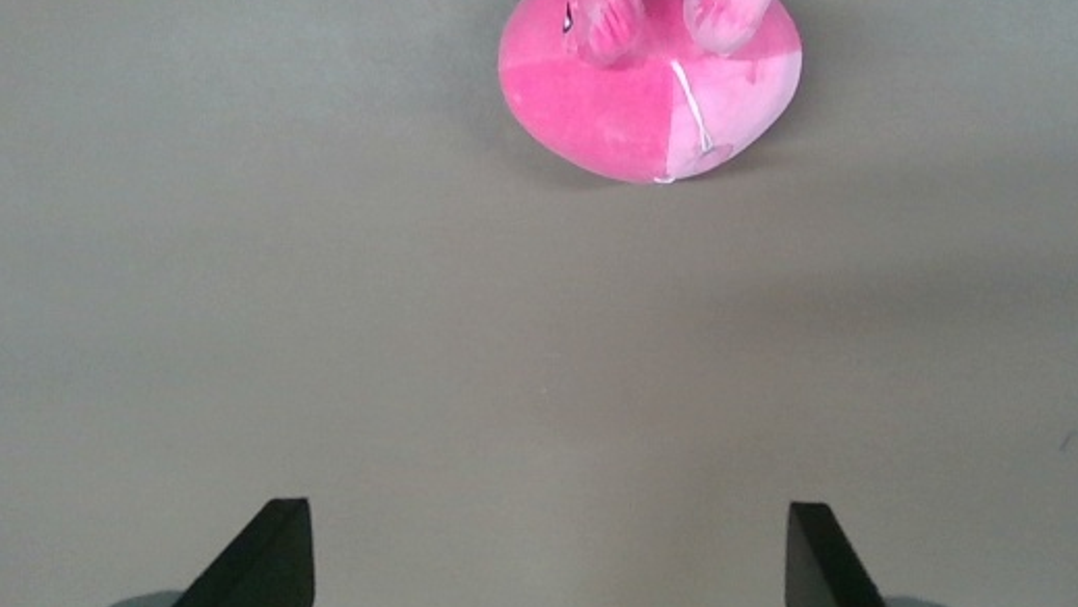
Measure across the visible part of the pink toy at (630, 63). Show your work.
True size ≈ 18.5 cm
Opposite edges: (499, 63), (800, 63)
Size in pixels = 800 - 499 = 301 px
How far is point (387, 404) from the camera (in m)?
0.645
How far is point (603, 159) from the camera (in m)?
0.505
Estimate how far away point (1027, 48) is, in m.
0.573
